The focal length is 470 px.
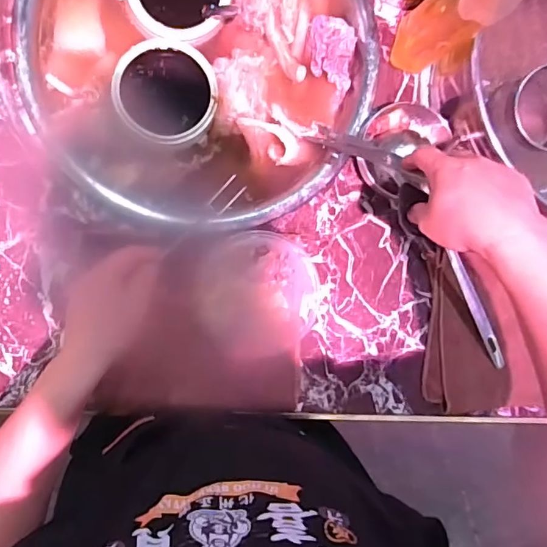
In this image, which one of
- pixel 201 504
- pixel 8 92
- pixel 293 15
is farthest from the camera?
pixel 293 15

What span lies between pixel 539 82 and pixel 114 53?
1.978ft

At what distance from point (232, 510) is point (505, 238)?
289 mm

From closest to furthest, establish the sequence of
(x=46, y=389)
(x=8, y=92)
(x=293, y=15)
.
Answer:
(x=46, y=389) < (x=8, y=92) < (x=293, y=15)

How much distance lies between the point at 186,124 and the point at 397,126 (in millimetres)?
264

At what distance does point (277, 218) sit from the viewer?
0.600m

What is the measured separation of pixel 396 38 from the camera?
63.2 cm

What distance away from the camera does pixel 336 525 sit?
0.311m

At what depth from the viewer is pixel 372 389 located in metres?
0.649

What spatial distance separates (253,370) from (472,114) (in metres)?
0.393

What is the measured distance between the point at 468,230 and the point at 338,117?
11.36 inches

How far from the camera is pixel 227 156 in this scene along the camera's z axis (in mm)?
607

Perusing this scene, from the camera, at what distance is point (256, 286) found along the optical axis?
1.859 ft

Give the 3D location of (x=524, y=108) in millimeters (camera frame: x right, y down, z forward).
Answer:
(367, -249, 768)

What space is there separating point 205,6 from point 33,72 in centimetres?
22.6

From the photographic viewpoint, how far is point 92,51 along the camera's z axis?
558 millimetres

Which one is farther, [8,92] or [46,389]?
[8,92]

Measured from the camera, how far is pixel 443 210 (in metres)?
0.433

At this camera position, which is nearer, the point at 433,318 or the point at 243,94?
the point at 243,94

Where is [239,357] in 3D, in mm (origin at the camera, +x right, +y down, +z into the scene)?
(-46, 103, 582)

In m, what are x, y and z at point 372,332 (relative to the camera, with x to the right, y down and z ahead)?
(0.122, 0.076, 0.643)

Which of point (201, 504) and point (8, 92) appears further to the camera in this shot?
point (8, 92)

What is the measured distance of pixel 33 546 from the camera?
1.091 ft
